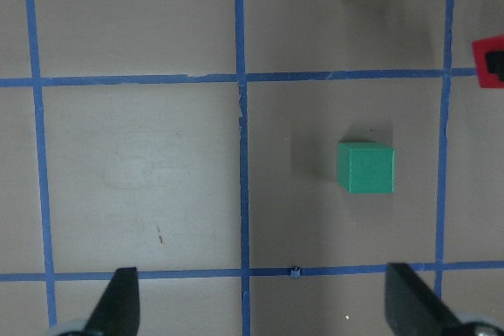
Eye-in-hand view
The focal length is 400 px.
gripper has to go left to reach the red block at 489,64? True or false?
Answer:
false
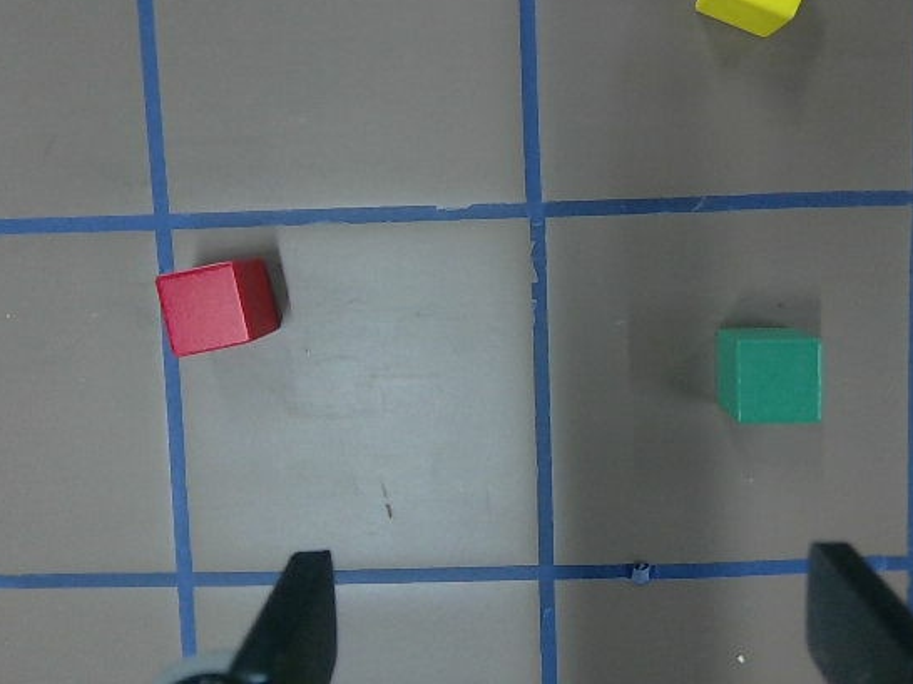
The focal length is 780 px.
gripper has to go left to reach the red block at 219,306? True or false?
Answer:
true
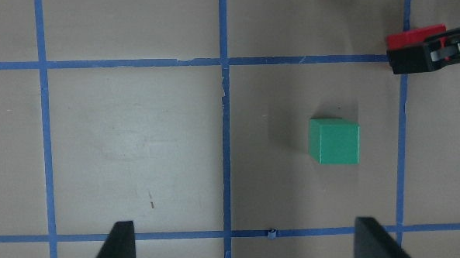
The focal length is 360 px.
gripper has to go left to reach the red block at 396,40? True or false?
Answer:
false
